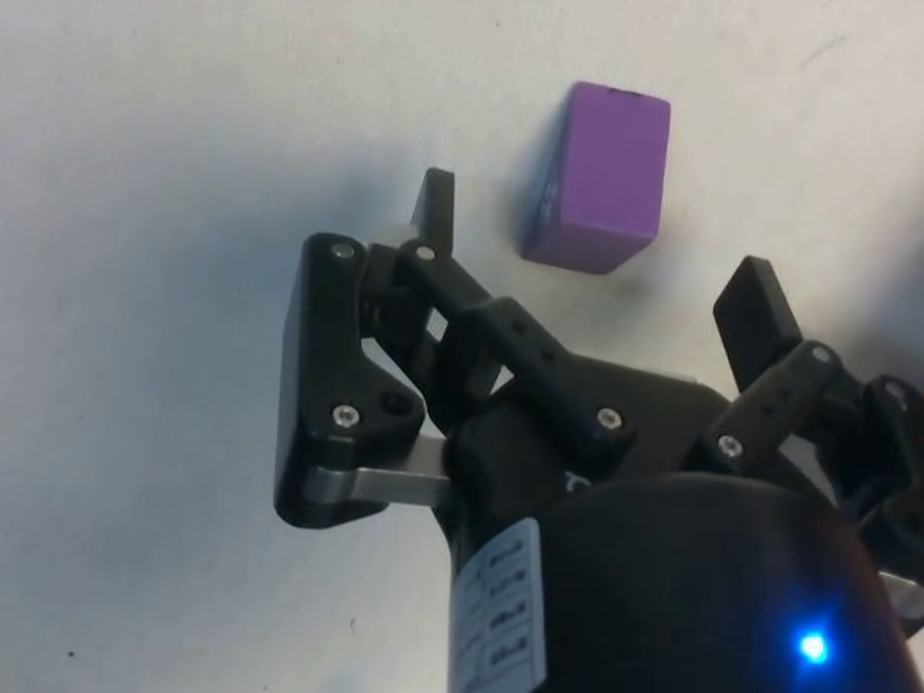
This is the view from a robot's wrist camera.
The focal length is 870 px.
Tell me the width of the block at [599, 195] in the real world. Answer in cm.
3.4 cm.
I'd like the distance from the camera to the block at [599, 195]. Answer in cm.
24.4 cm.
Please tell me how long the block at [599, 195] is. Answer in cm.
5.7 cm.
